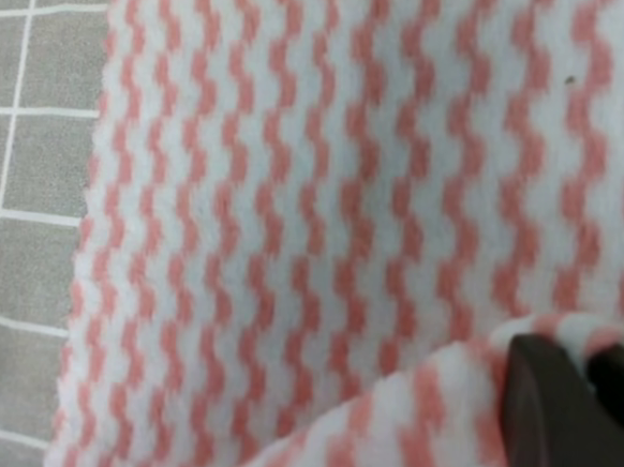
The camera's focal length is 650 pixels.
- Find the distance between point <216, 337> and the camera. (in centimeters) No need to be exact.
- Approximately 20 centimeters.
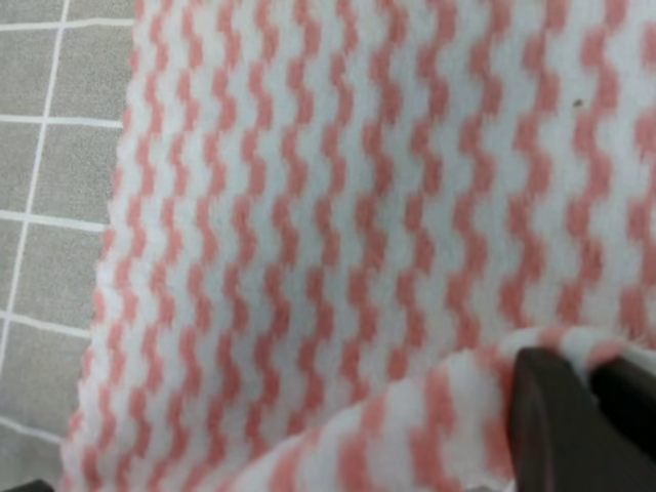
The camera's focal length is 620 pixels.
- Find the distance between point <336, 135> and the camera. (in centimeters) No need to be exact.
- Approximately 19 centimeters.
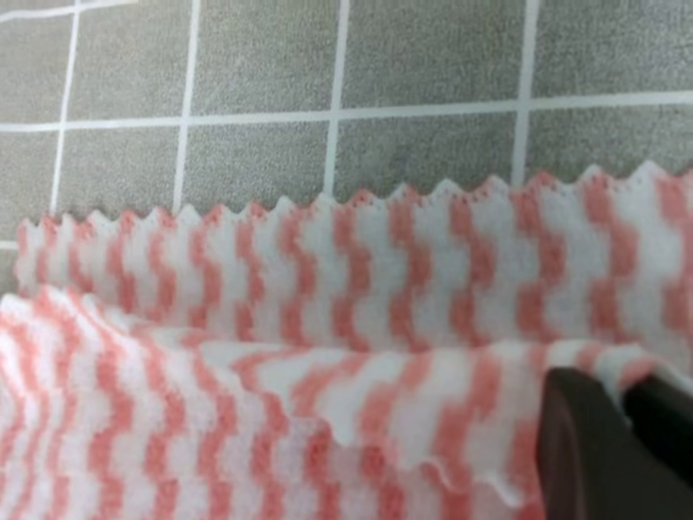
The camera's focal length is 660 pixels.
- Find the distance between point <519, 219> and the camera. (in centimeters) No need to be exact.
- Approximately 15 centimeters.
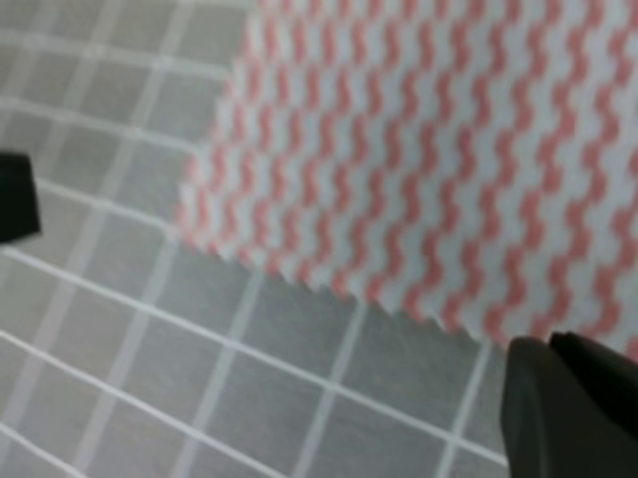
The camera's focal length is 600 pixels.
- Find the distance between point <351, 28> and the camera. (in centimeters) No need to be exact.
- Approximately 26 centimeters.
